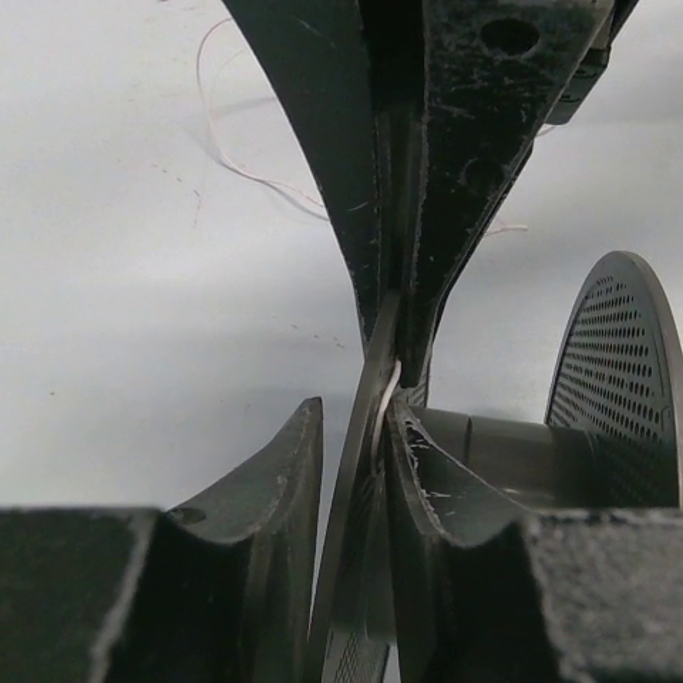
How deep is the perforated flange at pixel (619, 387) relative to the fingertips, in the gripper's pointing direction? Answer in a sentence.
Answer: Along the tool axis, the perforated flange at pixel (619, 387) sits beyond the tool tip by 0.6 centimetres.
The perforated flange at pixel (619, 387) is on the left or the right of the end effector? Answer in a sentence.
Answer: The lateral correction needed for the perforated flange at pixel (619, 387) is to the right.
